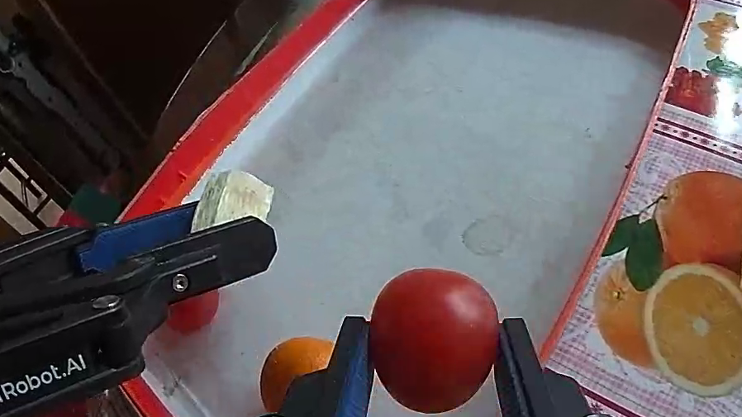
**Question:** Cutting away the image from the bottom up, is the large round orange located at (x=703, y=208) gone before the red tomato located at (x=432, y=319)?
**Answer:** No

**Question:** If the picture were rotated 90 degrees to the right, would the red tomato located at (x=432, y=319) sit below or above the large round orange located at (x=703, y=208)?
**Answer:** Above

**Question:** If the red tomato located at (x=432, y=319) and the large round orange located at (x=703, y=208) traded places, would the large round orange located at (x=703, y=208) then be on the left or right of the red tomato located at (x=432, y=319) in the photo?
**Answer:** Left

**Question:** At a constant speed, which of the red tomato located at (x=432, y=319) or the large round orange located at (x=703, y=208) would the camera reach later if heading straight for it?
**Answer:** The large round orange

